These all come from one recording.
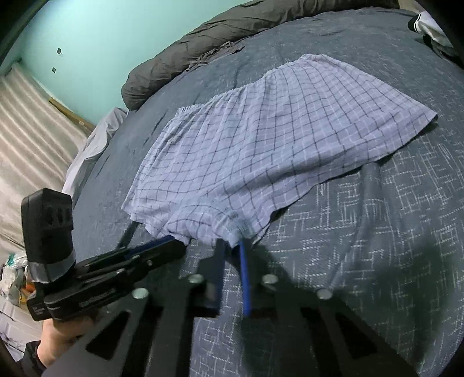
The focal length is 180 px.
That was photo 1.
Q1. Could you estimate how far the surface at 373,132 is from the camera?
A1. 10.6 cm

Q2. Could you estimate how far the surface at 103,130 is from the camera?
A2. 109.3 cm

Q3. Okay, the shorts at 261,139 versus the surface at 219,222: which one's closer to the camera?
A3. the surface at 219,222

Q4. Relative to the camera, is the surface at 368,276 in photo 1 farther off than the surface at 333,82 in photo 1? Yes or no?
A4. no

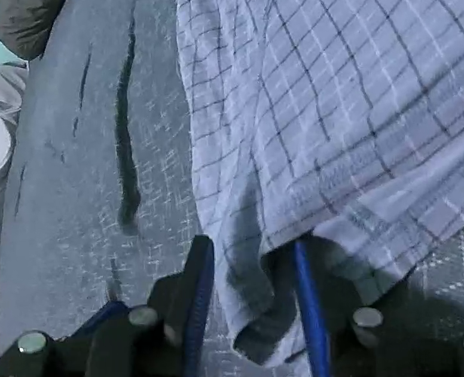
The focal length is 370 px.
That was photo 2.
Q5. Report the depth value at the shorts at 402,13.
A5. 10.9 cm

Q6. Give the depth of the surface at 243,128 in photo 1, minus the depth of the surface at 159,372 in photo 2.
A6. 13.2 cm

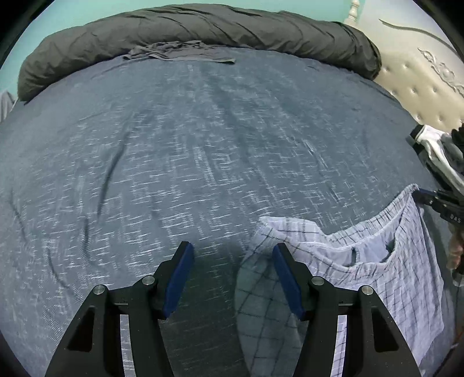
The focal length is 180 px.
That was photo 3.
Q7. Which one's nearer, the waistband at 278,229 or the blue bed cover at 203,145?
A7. the waistband

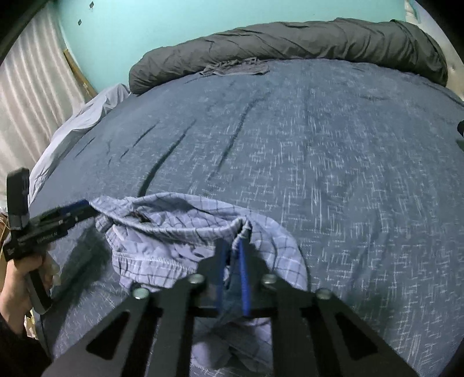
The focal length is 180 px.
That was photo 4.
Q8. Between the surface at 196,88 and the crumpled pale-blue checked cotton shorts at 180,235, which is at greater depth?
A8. the surface at 196,88

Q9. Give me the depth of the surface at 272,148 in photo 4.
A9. 22.3 cm

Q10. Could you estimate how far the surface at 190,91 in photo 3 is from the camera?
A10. 25.2 cm

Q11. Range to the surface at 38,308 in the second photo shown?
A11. 50.2 cm

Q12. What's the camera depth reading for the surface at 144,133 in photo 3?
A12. 18.1 cm

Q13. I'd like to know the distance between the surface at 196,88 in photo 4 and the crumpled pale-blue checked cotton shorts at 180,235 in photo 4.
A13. 56.0 cm

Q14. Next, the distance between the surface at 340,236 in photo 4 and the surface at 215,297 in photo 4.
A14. 12.3 cm

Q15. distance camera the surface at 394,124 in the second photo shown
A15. 10.4 cm

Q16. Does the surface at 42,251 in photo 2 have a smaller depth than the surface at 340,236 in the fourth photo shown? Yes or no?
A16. no

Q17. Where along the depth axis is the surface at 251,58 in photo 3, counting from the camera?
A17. 42.1 cm

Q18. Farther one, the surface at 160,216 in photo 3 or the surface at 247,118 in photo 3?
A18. the surface at 247,118 in photo 3

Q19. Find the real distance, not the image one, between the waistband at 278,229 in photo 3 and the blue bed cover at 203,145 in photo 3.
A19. 11.6 cm

